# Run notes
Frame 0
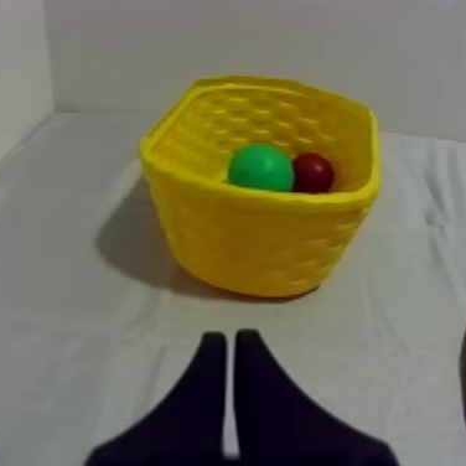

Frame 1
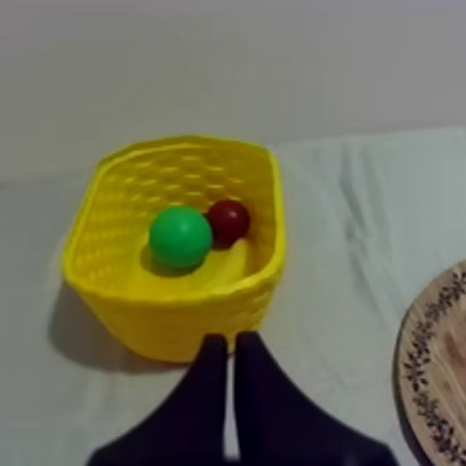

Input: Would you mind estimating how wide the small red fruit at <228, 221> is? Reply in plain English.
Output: I'd put it at 4.7cm.
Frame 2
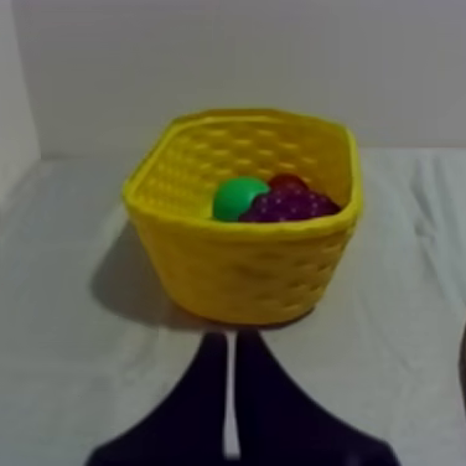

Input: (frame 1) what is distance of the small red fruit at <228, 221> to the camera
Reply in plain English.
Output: Maybe 52.2cm.
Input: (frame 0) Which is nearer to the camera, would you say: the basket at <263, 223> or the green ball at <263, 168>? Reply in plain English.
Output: The basket is closer to the camera.
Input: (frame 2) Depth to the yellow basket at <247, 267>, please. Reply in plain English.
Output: That's 34.6cm.
